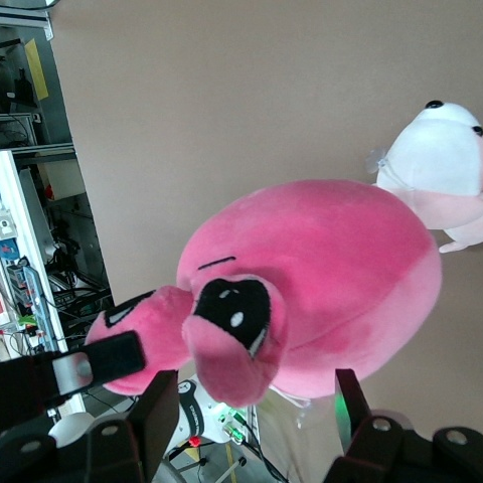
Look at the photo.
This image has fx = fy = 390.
[INFO] the pink toy @ x=311, y=279 fingertip range: 67 mm
